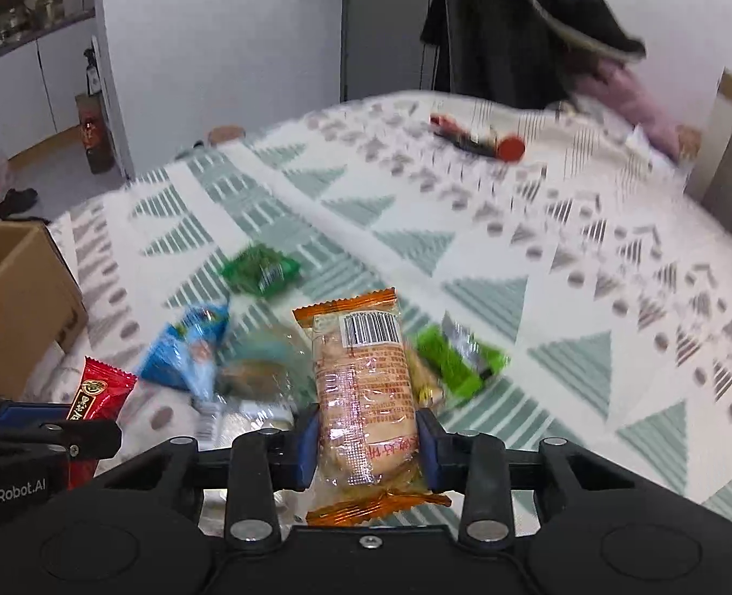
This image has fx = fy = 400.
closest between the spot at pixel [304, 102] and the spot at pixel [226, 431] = spot at pixel [226, 431]
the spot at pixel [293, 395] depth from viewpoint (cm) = 21.0
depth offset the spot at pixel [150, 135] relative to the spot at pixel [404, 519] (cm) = 103.0
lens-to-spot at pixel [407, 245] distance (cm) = 34.8
